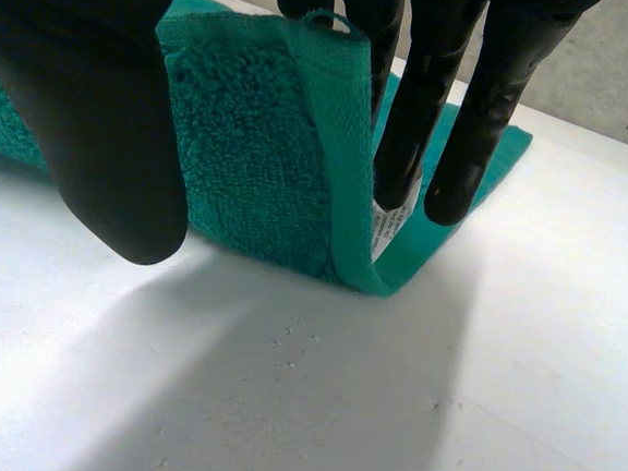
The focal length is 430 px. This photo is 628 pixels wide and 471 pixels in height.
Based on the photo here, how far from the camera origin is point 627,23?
0.49m

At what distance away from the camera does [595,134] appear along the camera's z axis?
530 millimetres

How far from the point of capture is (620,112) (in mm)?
526

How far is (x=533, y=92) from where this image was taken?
56.0 cm

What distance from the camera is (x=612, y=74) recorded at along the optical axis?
0.52 m

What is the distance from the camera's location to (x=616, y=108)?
0.53 meters

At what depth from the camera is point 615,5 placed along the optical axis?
490 mm

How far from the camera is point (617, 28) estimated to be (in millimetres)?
497

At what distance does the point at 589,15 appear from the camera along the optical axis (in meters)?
0.50
